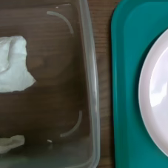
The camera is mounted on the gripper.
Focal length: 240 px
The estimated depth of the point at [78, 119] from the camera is 28.6 centimetres.
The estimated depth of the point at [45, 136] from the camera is 28.9 centimetres.
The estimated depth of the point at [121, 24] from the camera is 28.1 centimetres.
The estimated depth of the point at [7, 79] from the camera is 28.1 centimetres.
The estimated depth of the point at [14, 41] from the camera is 27.4 centimetres.
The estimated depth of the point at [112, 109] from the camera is 28.4 centimetres.
